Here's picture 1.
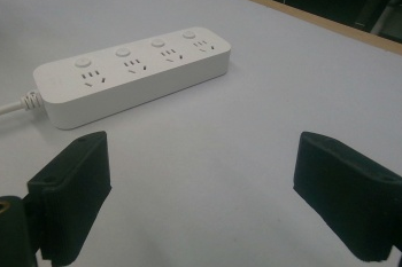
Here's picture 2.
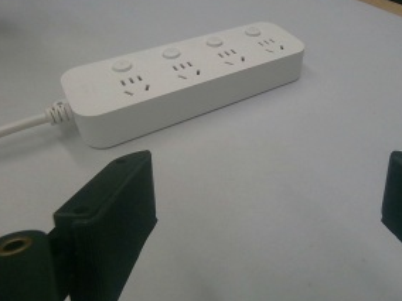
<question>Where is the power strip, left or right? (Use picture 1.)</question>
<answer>Left</answer>
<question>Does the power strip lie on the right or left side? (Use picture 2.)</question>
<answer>Left</answer>
